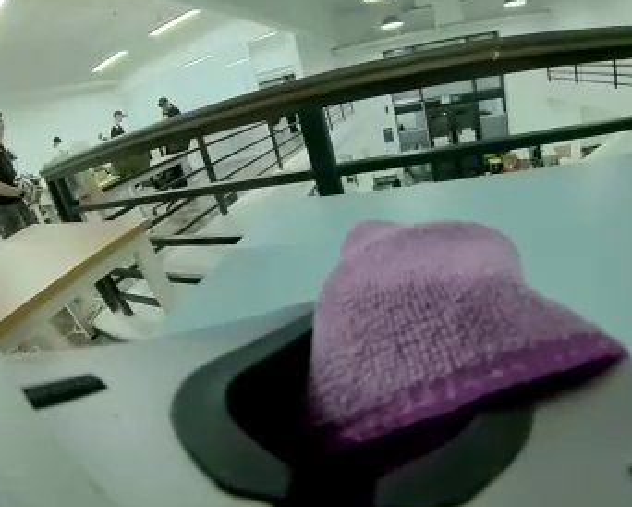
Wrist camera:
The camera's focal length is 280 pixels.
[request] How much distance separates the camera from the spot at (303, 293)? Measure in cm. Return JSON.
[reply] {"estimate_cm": 36.4}
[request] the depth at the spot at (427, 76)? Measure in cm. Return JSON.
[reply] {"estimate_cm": 45.0}
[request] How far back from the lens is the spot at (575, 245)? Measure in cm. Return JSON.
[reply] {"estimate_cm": 25.6}
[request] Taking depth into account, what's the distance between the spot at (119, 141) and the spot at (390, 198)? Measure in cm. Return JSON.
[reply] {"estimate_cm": 95.4}
